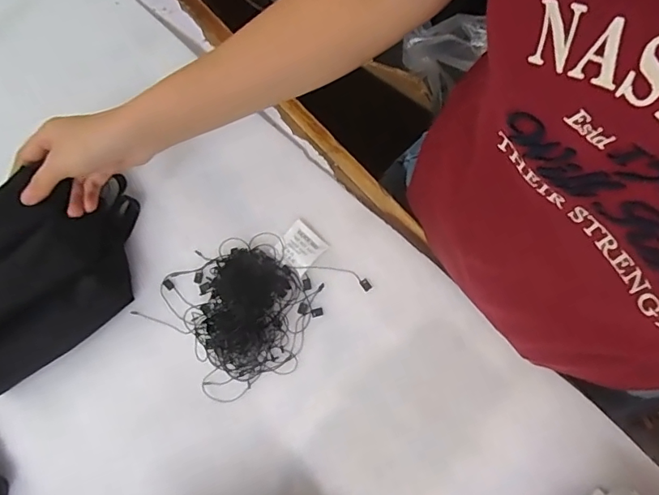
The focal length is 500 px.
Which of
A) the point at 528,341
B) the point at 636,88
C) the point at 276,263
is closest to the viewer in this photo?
the point at 636,88

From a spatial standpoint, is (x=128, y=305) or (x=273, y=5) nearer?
(x=273, y=5)

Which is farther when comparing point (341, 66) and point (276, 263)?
point (276, 263)

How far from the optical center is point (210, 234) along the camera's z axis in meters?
0.479

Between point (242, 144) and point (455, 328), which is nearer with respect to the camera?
point (455, 328)

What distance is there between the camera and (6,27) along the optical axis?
55.8 cm

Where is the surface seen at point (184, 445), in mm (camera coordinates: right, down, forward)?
(-130, 176, 445)

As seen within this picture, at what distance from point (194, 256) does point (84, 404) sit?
172 millimetres

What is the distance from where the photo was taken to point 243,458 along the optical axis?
431 millimetres

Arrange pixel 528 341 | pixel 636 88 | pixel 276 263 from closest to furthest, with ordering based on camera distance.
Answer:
pixel 636 88
pixel 528 341
pixel 276 263

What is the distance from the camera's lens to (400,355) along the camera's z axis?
433 millimetres

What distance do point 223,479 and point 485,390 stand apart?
0.238 meters

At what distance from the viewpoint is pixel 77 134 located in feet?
1.334

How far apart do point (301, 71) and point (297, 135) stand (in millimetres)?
99

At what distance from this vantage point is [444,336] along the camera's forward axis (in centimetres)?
43.0

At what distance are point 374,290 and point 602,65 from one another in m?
0.272

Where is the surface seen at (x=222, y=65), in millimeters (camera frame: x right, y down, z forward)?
(-85, -145, 397)

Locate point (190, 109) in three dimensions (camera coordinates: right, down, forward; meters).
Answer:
(-0.114, -0.112, 0.405)

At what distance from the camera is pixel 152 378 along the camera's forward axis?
1.519 ft

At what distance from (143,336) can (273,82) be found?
26.0cm

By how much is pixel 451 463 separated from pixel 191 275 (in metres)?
0.285

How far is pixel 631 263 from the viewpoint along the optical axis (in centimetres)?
27.0

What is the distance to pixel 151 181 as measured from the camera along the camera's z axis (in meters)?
0.497
